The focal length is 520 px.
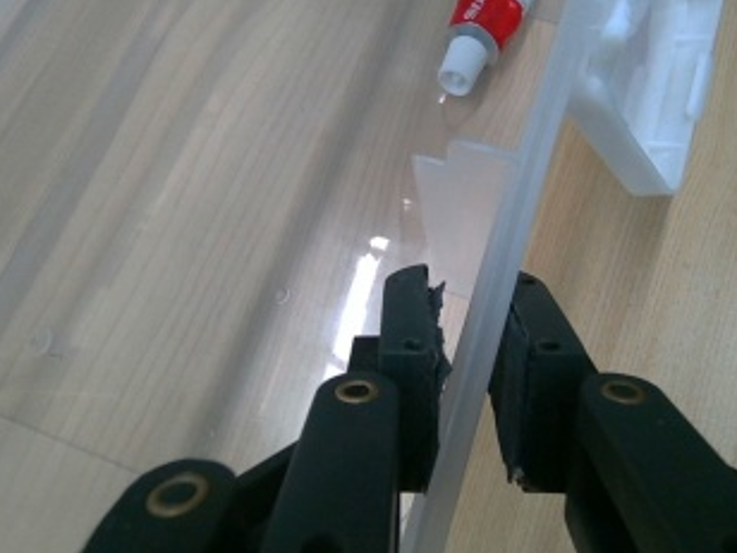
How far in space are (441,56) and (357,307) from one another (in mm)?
107

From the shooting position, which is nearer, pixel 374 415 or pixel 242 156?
pixel 374 415

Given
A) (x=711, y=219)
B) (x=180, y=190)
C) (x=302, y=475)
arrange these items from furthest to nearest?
1. (x=180, y=190)
2. (x=711, y=219)
3. (x=302, y=475)

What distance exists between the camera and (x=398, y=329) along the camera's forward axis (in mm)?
85

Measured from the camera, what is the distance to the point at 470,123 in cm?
19.6

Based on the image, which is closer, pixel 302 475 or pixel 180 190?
pixel 302 475

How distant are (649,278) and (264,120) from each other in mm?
155

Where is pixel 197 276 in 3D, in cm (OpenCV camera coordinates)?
(-6.2, 0.0, 19.5)

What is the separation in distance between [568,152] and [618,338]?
71mm

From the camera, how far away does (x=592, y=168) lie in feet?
0.604

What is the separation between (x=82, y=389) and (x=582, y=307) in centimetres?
17.6

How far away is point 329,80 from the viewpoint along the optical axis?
21.1cm

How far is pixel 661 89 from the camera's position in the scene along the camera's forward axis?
0.430 ft

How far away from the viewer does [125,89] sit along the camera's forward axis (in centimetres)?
22.4

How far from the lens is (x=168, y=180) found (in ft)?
0.683

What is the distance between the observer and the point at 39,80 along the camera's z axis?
0.232 m

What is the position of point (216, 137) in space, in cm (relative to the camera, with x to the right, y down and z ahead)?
(-6.0, -5.5, 21.1)

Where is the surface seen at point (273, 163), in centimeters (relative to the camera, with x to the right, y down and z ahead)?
(-3.6, -4.3, 20.4)

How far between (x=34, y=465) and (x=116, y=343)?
47 millimetres

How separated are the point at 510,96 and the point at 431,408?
15.5 cm

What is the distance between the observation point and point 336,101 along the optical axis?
0.681ft

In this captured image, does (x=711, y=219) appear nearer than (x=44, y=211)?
Yes

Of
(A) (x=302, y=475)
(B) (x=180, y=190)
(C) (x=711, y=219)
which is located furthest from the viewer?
(B) (x=180, y=190)
